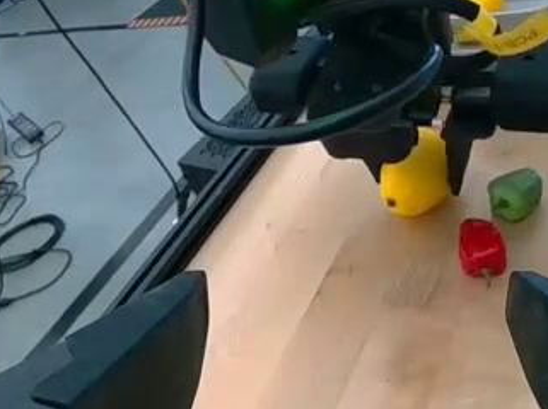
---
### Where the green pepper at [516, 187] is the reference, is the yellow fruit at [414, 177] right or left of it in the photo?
left

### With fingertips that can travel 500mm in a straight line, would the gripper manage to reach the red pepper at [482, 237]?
Yes

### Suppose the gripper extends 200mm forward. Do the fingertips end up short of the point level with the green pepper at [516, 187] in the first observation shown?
Yes

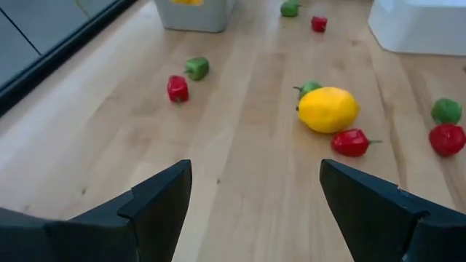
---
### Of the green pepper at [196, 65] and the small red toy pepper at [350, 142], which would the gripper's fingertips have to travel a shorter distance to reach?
small red toy pepper

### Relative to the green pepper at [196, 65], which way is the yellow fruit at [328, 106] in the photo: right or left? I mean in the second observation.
right

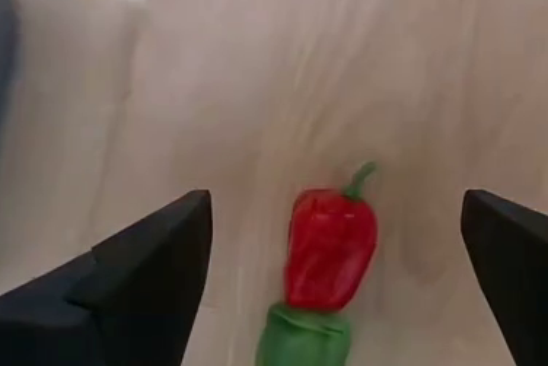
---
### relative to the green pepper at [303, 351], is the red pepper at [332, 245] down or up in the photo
up

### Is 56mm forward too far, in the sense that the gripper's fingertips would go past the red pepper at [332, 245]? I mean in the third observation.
Yes

